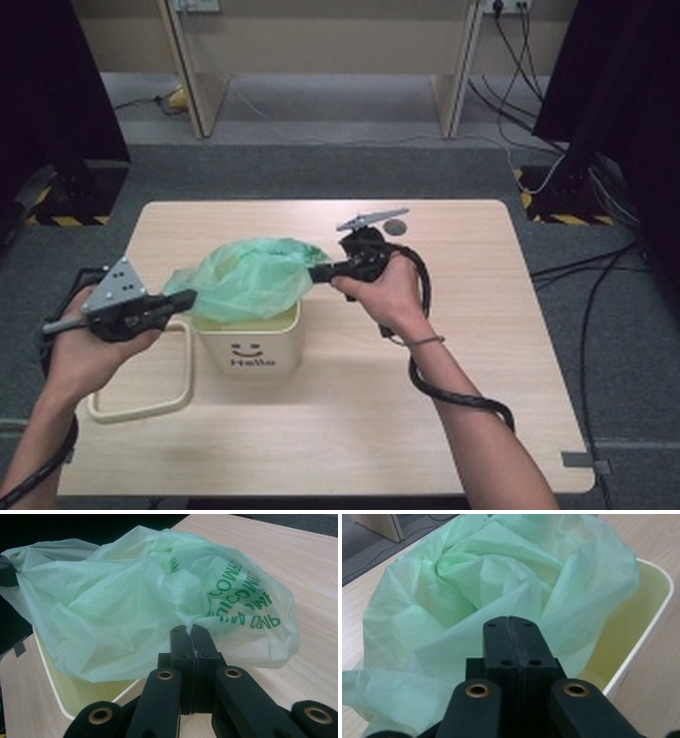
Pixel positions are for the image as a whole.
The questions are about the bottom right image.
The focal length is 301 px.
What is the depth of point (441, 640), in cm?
15.2
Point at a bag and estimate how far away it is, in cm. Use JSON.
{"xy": [495, 572], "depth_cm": 18.4}
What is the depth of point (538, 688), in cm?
8.1
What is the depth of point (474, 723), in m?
0.061
